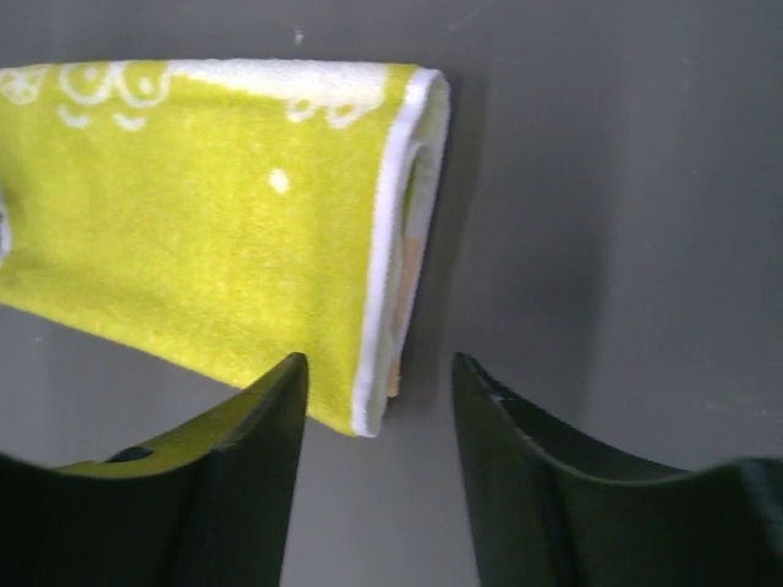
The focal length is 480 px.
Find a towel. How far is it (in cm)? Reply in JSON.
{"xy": [218, 217], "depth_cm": 19.4}
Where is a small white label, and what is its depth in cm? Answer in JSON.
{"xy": [4, 210], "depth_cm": 25.2}
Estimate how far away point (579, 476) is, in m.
0.06
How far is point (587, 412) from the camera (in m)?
0.15
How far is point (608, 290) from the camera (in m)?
0.15
